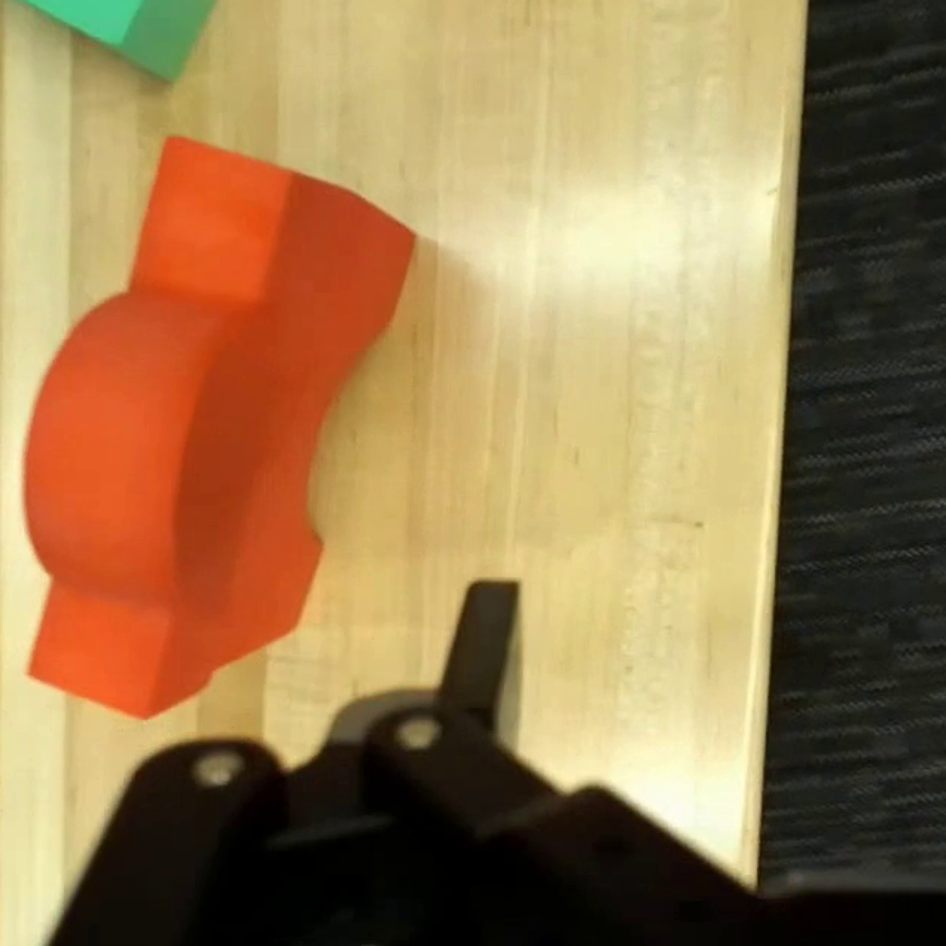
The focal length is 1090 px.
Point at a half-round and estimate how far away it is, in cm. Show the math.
Position in the image: (109, 438)
Edges: (107, 706), (274, 165)
Span in pixels = sqrt((274 - 107)^2 + (706 - 165)^2) = 566 px
Real span: about 14.7 cm
Distance = focal length * real span / span in pixels = 1090 * 14.7 / 566 = 28.3 cm
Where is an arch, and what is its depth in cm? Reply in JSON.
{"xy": [214, 232], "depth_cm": 27.5}
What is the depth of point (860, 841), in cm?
138.1
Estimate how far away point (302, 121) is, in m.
0.388
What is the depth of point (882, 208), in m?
1.311
